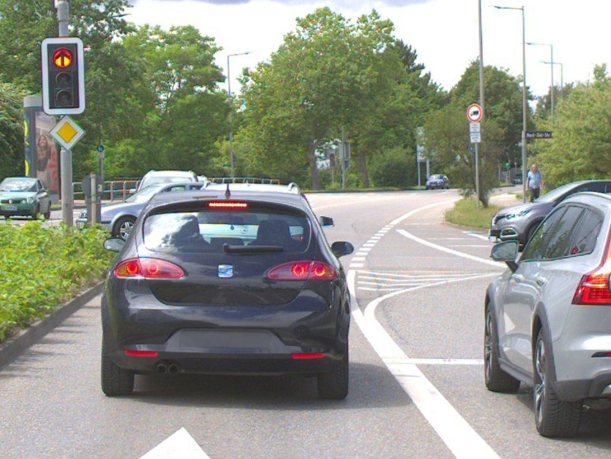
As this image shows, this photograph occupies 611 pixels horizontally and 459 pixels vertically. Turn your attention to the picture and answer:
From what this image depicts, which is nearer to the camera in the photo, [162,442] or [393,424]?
[162,442]

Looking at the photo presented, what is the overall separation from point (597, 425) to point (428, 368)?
234 inches

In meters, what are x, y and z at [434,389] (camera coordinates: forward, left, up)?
(16.66, -0.98, -1.20)

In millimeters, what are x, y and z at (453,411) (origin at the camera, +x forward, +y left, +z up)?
(15105, -1014, -1233)

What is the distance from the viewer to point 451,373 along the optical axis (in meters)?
18.1

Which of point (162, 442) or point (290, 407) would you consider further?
point (290, 407)

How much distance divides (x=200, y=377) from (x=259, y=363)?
0.42 metres

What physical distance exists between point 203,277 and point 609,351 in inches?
133

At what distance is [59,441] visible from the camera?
1309 centimetres

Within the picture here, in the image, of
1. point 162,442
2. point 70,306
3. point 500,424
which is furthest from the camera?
point 70,306

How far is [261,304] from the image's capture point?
14.5m

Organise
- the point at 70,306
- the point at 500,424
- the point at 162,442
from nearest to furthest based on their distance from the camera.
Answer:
1. the point at 162,442
2. the point at 500,424
3. the point at 70,306

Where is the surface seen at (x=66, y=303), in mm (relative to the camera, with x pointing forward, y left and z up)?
(21357, 2332, -721)

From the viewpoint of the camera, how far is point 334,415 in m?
14.9

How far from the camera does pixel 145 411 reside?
14718 mm

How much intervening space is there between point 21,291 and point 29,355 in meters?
1.71

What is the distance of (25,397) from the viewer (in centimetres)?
1554

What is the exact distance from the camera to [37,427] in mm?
13891

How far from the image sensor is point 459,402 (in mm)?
15725

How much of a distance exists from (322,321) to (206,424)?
113cm

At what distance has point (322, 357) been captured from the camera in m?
14.6

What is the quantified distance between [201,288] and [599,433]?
10.6 ft

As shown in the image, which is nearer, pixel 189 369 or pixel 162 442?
pixel 162 442
